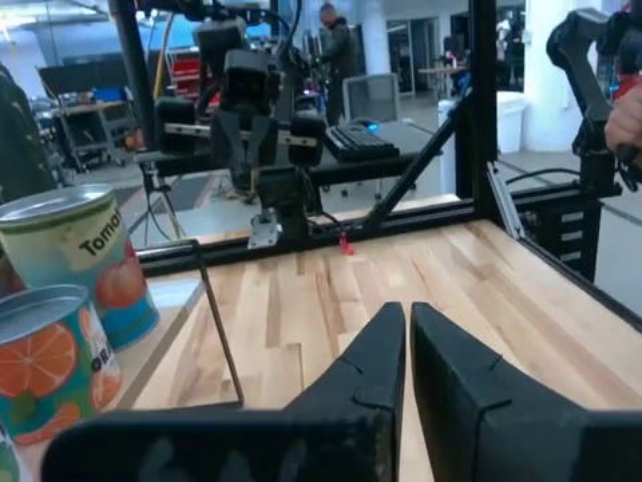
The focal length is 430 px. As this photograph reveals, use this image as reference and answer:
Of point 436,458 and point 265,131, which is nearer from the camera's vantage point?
point 436,458

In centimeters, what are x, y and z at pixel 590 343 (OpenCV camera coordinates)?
(28.5, 10.9, 42.8)

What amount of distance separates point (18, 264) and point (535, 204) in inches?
30.98

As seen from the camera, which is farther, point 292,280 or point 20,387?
point 292,280

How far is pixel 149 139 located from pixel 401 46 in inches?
162.40

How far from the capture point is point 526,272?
0.59m

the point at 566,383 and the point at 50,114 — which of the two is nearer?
the point at 566,383

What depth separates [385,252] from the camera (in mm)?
729

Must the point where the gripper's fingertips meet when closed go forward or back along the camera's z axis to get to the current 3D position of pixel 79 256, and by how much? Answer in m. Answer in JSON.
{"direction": "forward", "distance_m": 0.161}

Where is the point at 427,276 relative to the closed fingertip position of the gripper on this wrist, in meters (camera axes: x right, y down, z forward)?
(0.134, 0.032, 0.515)

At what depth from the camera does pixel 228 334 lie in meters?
0.57

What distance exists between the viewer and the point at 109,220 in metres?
0.28

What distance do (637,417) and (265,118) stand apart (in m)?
0.49

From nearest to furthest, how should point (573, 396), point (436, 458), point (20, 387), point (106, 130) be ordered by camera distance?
point (436, 458)
point (20, 387)
point (573, 396)
point (106, 130)

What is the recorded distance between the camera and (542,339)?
44.9 cm

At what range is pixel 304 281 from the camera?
67.4 centimetres

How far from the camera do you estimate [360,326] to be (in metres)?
0.54

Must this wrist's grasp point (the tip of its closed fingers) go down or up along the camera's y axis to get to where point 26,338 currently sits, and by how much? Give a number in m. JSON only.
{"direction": "down", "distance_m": 0.024}

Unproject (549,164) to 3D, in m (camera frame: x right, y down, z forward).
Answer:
(2.305, -0.780, 4.156)

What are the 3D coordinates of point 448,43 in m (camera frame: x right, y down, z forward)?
(1.409, -2.175, 4.650)

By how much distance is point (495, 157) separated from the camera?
0.76 m

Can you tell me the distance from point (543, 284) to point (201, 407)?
44.3cm

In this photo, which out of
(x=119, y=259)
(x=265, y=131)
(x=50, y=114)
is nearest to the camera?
(x=119, y=259)

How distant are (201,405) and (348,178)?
809 millimetres

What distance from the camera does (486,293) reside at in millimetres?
553

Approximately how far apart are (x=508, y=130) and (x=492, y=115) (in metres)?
4.28

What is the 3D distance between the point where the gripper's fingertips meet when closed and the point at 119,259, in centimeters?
23.4
